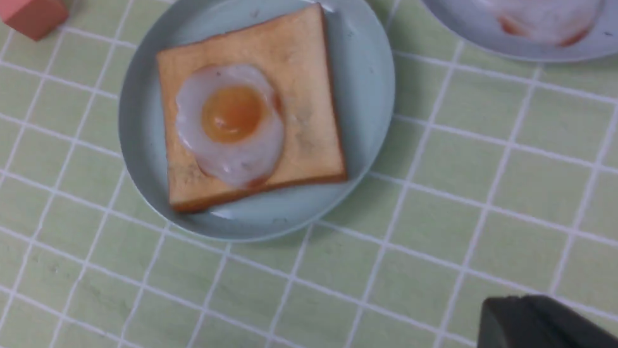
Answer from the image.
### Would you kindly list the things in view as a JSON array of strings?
["light grey-blue plate", "slice of bread", "fried egg", "partly visible dish with pale food on it", "reddish block-like object", "dark object at the bottom right edge", "green surface with white grid lines"]

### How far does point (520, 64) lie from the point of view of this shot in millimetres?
353 mm.

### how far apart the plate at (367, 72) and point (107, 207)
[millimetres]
202 mm.

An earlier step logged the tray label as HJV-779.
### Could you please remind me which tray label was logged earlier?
The tray label logged earlier was HJV-779.

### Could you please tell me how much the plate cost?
I'm sorry, but the price of the plate can't be told from a photo.

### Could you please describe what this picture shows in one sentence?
A slice of bread topped with a fried egg sits on a light grey-blue plate on a green surface with a white grid, with part of another dish at the top right, a reddish object at the top left and a dark object at the bottom right.

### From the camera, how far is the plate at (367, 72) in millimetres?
371 mm.

